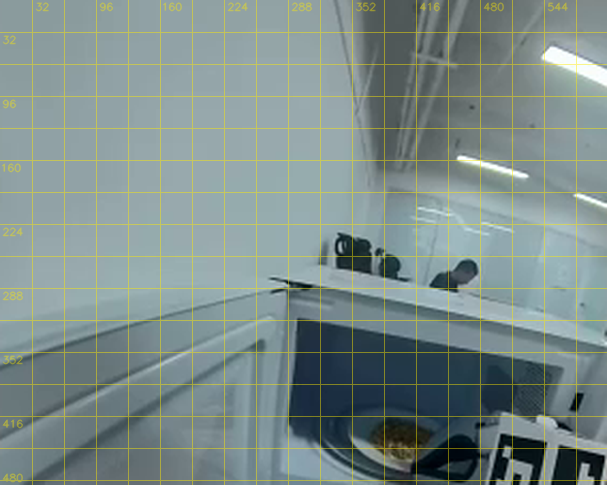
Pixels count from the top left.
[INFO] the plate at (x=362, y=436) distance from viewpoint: 14.4 inches.
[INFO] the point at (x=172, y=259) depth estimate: 27.6 inches.
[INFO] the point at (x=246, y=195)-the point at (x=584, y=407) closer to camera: The point at (x=584, y=407).
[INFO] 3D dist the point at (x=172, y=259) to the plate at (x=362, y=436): 21.1 inches.
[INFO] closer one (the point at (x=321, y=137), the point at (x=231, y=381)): The point at (x=231, y=381).
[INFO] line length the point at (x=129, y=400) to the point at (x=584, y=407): 15.3 inches.
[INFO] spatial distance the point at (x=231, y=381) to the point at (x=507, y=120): 214.2 inches.
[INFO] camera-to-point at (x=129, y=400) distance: 4.7 inches.
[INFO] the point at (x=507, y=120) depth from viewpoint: 169.4 inches.
